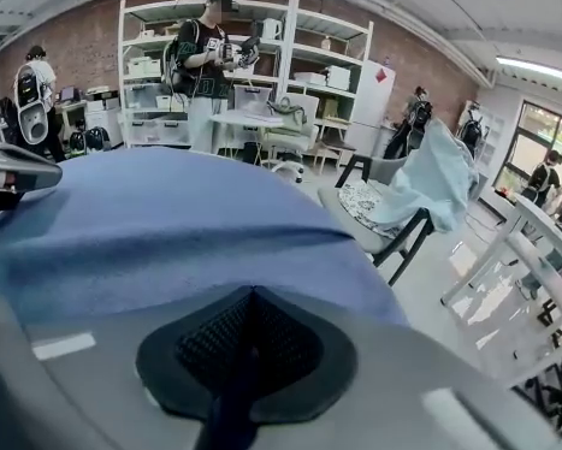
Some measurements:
Camera distance of the spot at pixel 347,135?
(a) 53.4 feet (b) 7.6 feet (c) 14.6 feet (d) 27.9 feet
(b) 7.6 feet
Camera distance of the spot at pixel 314,126?
(a) 3.4 feet (b) 10.5 feet (c) 6.0 feet (d) 18.4 feet
(c) 6.0 feet
Camera distance of the spot at pixel 350,135?
(a) 15.4 feet (b) 7.6 feet
(b) 7.6 feet
Camera distance of the spot at pixel 354,201?
(a) 2.7 feet (b) 4.7 feet (c) 8.1 feet
(a) 2.7 feet
Camera distance of the spot at pixel 261,69?
(a) 19.5 feet (b) 11.3 feet (c) 6.6 feet
(c) 6.6 feet
Camera distance of the spot at pixel 96,111?
(a) 4.7 feet (b) 3.0 feet
(a) 4.7 feet
